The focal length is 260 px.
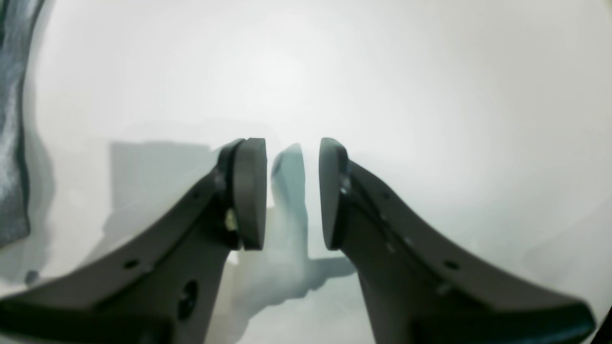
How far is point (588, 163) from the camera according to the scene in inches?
7.95

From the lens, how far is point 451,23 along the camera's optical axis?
0.479ft

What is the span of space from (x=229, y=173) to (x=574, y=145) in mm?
251

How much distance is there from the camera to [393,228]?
6.5 centimetres

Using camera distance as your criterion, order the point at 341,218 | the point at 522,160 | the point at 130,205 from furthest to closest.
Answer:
the point at 522,160 → the point at 130,205 → the point at 341,218

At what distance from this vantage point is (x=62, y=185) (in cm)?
11.3

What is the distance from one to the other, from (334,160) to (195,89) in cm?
7.5

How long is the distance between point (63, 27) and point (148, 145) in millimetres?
54

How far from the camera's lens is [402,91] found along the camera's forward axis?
14.7cm

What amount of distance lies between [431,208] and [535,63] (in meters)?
0.115

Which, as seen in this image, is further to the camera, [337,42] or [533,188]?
[533,188]

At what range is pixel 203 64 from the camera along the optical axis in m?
0.118

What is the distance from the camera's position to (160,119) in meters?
0.119

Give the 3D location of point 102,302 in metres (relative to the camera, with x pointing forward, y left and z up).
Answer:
(0.043, 0.034, -0.022)

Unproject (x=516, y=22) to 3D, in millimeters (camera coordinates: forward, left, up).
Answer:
(157, -127, 91)

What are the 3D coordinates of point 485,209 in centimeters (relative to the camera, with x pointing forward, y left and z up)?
(18.3, -12.5, -2.6)

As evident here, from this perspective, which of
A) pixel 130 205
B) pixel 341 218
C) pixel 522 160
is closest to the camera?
pixel 341 218

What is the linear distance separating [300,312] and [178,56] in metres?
0.154

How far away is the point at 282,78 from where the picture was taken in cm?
12.9

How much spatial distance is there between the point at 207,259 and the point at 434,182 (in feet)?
0.469

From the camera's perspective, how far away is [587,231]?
0.717ft

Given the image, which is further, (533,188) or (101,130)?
(533,188)
